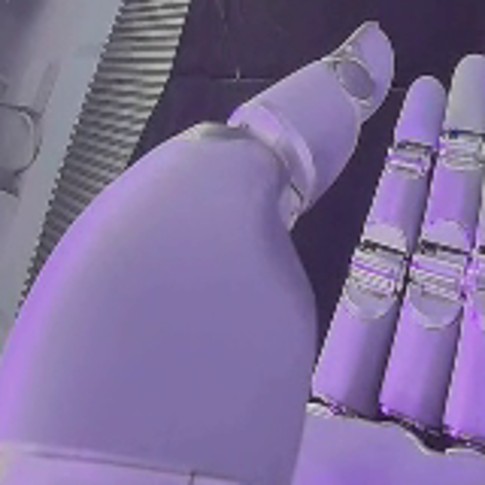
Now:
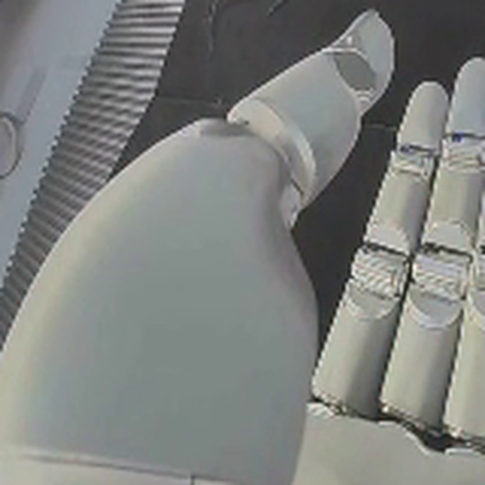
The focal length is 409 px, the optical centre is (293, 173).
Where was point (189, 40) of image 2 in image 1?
[202, 19]
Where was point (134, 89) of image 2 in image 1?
[150, 72]
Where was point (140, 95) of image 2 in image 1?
[156, 77]
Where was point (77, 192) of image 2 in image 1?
[97, 178]
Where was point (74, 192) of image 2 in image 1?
[94, 178]
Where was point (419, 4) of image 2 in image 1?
out of view
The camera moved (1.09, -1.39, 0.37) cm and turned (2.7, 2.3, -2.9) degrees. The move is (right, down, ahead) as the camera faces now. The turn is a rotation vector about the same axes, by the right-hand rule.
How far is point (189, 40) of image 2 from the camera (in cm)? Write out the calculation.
In image 1: (202, 19)
Lens distortion: too large to triangulate
Depth by eye ≈ 126.4 cm
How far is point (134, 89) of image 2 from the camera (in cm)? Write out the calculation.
In image 1: (150, 72)
Lens distortion: too large to triangulate
Depth by eye ≈ 134.5 cm
